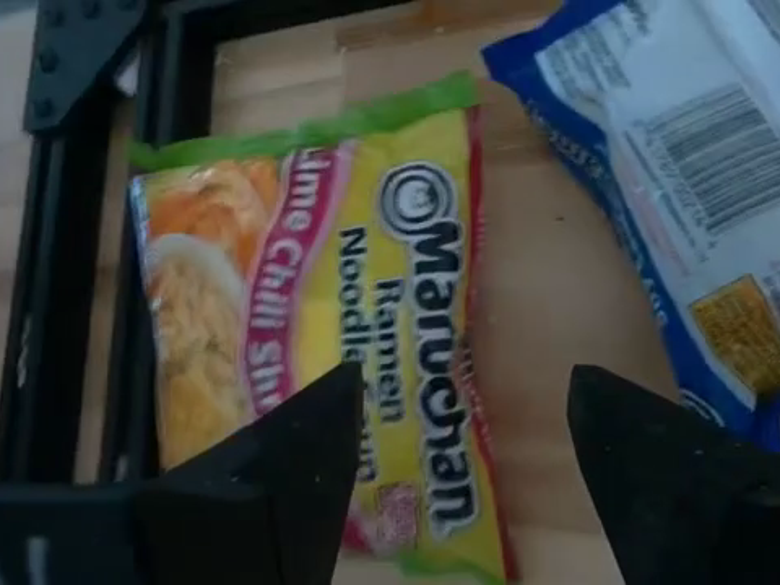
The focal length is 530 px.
how to center the jaws on the lime packet at [314, 307]? left or right, up or down, how much
left: 3.9 cm, then up: 0.6 cm
How much approach distance remains between the fingertips and the lime packet at [314, 307]?
3.1 cm
